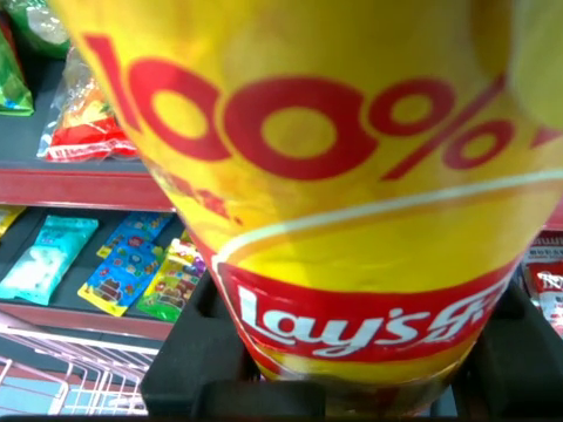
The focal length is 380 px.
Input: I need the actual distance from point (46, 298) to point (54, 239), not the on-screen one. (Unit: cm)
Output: roughly 14.0 centimetres
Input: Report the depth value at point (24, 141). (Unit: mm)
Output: That's 446 millimetres.
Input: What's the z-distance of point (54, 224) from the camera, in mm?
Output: Depth: 901 millimetres.
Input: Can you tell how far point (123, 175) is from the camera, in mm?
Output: Close to 371 millimetres.
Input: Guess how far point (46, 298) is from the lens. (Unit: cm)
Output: 78.1 centimetres from the camera.
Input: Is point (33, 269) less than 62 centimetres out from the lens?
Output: No
